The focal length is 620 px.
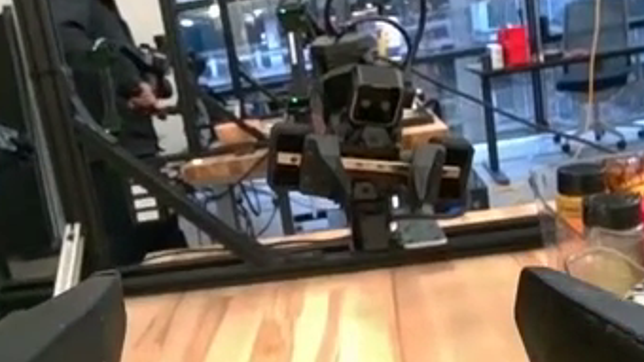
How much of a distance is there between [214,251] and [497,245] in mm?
372

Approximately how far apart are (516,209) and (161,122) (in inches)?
58.74

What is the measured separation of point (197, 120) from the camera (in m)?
2.039

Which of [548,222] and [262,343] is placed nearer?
[262,343]

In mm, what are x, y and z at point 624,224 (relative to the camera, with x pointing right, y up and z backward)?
(236, -34, -498)

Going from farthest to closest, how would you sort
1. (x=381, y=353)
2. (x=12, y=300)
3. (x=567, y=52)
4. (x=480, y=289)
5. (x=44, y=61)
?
(x=567, y=52) > (x=12, y=300) > (x=44, y=61) > (x=480, y=289) > (x=381, y=353)

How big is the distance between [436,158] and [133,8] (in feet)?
6.617

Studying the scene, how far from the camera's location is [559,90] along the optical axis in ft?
14.549

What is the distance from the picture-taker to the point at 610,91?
4.447 meters

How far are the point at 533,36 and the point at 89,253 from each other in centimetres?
413.0

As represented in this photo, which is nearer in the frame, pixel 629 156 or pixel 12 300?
pixel 629 156

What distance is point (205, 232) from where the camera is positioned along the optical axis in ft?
2.460

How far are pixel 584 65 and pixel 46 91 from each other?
4.258 m

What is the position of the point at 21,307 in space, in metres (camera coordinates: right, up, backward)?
(-0.404, -0.171, -0.797)

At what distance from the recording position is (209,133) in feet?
6.461

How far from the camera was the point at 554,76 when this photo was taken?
14.480 feet

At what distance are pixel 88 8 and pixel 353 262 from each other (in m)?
1.611

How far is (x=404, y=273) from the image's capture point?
2.377 feet

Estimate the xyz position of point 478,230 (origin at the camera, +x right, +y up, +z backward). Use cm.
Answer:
(19.2, -6.1, -78.0)

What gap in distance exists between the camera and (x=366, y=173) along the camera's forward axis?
572mm

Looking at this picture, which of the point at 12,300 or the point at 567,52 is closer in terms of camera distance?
the point at 12,300

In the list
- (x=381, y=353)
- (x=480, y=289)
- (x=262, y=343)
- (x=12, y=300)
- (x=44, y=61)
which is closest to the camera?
(x=381, y=353)

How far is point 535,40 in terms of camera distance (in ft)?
14.308
